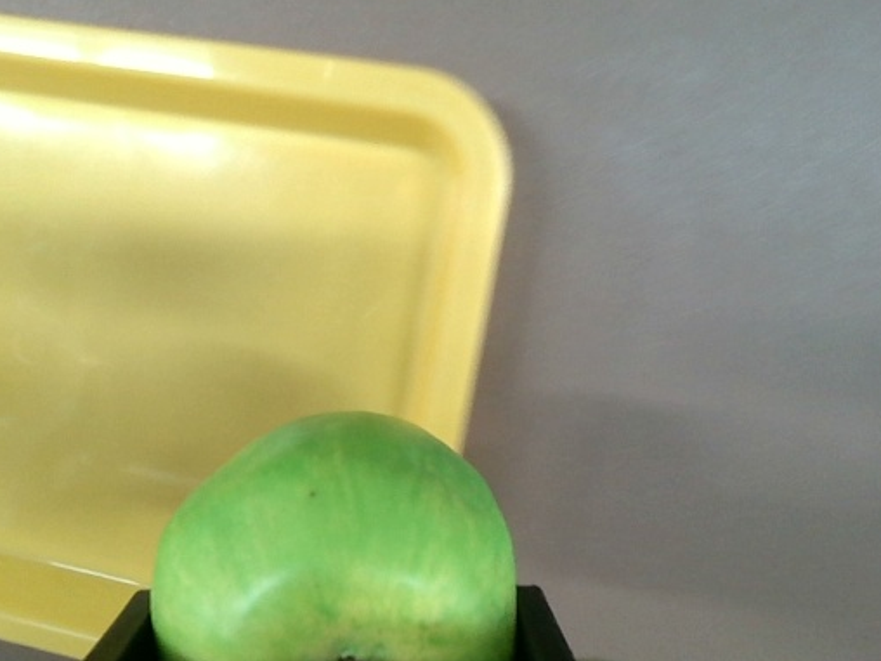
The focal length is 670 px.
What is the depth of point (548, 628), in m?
0.129
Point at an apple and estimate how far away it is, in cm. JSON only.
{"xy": [335, 573], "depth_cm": 11.9}
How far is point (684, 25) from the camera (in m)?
0.232
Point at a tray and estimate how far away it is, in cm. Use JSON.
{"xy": [158, 248], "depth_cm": 27.8}
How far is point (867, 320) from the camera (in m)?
0.244
